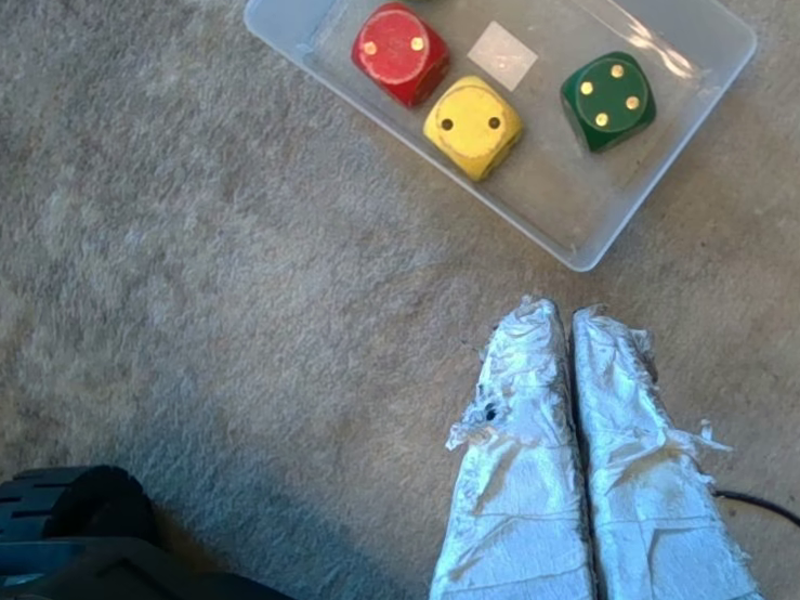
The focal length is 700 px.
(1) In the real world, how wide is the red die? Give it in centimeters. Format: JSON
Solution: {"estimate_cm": 5.8}
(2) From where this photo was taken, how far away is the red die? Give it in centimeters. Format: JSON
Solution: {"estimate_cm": 44.1}
